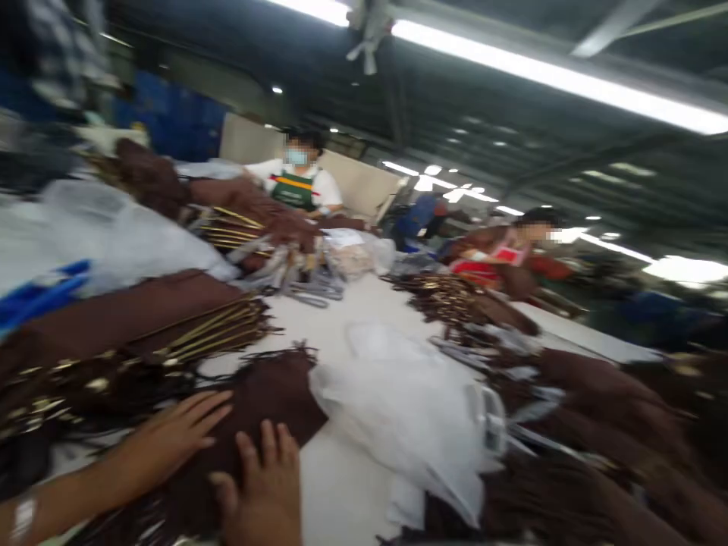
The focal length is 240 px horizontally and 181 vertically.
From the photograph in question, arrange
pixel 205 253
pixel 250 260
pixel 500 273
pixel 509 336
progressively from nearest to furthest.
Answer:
pixel 205 253 < pixel 250 260 < pixel 509 336 < pixel 500 273

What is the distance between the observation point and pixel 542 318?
1497 millimetres

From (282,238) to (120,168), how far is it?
0.649m

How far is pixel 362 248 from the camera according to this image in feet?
3.325

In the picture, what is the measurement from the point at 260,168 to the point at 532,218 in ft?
5.989

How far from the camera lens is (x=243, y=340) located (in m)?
0.524

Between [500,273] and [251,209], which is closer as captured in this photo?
[251,209]

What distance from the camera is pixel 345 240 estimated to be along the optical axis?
1006 millimetres

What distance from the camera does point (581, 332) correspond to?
1.576 metres

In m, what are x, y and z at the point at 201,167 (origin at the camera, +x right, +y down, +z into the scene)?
(-0.890, -0.767, 1.203)

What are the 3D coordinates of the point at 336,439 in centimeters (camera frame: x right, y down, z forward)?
(-4.8, 38.2, 39.9)

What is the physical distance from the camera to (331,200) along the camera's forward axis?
1700mm

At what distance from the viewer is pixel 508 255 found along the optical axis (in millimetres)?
1664

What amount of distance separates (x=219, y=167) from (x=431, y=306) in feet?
4.929

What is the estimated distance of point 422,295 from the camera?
1119 millimetres

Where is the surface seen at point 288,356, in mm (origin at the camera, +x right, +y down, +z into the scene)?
(-181, 260, 538)

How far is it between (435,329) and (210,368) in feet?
2.485

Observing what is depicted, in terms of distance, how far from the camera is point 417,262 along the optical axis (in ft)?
4.504

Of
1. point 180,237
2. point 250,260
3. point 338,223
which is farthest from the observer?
point 338,223

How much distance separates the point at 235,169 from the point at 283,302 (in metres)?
1.271

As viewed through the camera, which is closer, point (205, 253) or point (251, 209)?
point (205, 253)

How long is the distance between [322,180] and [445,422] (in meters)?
1.721

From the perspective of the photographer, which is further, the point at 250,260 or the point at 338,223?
the point at 338,223
